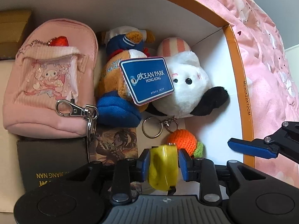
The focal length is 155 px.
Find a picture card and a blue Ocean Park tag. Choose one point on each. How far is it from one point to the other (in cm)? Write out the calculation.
Picture card: at (116, 143), depth ~ 15.7 cm
Blue Ocean Park tag: at (146, 79), depth ~ 12.9 cm
Gap in the image plane ~ 7.0 cm
Depth gap = 15.7 - 12.9 = 2.8 cm
Straight-line distance = sqrt(gap in the image plane**2 + depth gap**2) = sqrt(7.0**2 + 2.8**2) = 7.5 cm
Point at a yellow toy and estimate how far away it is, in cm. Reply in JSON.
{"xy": [163, 167], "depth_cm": 13.3}
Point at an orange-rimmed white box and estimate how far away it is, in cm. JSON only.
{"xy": [236, 64], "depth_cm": 16.8}
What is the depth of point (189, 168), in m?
0.105
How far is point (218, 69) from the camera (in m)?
0.191
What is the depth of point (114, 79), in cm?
12.6
